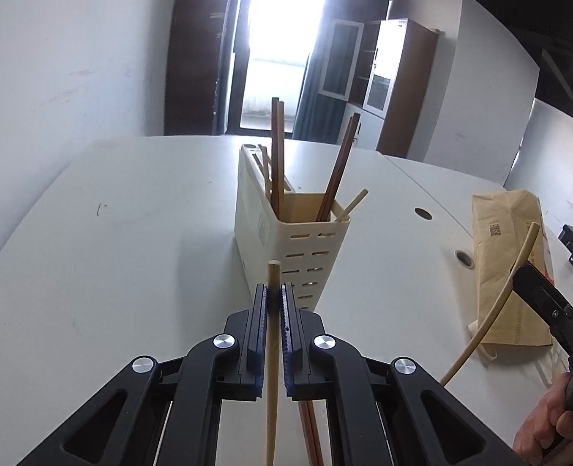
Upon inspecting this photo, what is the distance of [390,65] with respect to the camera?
189.9 cm

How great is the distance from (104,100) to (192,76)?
123.0cm

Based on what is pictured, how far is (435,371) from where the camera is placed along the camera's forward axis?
28.8 cm

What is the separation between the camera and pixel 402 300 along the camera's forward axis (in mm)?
393

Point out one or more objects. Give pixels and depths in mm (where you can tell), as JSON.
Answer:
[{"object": "white table", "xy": [121, 212], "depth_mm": 440}, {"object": "brown paper bag", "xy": [510, 259]}, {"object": "cream slotted utensil holder", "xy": [294, 242], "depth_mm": 246}, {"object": "light wooden chopstick", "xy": [271, 377]}]

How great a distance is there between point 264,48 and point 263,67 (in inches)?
9.58

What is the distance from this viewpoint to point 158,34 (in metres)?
1.21

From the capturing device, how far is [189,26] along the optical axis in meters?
1.46

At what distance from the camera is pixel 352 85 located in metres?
2.56

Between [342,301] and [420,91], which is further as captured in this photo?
[420,91]

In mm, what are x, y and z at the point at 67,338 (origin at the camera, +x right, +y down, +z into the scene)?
(-278, 137, 223)

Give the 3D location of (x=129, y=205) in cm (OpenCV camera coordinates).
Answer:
(-32.3, -5.6, 46.2)

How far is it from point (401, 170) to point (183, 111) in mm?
1852

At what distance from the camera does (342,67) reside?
254.0 cm

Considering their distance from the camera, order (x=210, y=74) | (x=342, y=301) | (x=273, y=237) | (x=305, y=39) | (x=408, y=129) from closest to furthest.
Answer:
(x=273, y=237)
(x=342, y=301)
(x=210, y=74)
(x=408, y=129)
(x=305, y=39)

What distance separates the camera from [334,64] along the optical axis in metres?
2.55

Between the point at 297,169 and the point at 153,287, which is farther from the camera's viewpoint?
the point at 297,169

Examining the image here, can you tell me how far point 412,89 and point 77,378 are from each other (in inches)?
106.04
